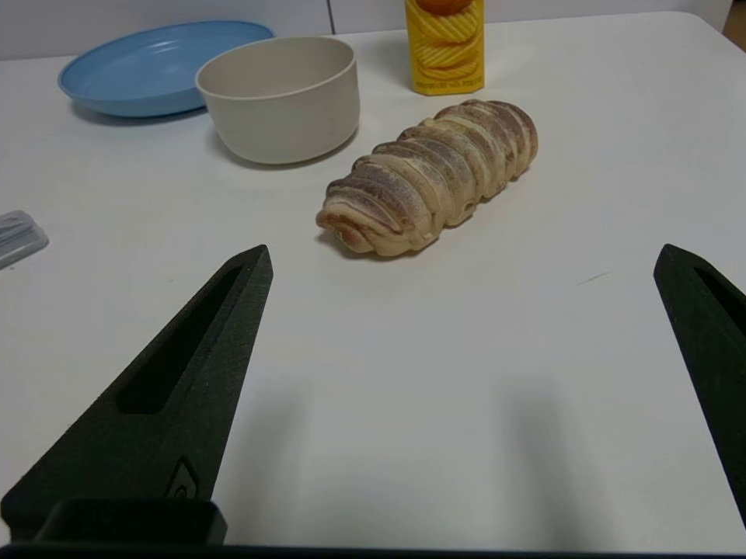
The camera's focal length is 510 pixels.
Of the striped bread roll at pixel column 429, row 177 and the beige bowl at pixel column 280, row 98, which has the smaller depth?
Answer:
The striped bread roll
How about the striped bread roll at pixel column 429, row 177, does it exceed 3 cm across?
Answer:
Yes
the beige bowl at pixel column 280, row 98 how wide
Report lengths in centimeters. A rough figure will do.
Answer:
Around 10 cm
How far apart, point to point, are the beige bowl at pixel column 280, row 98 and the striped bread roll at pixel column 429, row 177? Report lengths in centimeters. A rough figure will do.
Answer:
Around 12 cm
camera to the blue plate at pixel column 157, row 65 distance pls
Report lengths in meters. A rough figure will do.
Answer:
Around 0.53 m
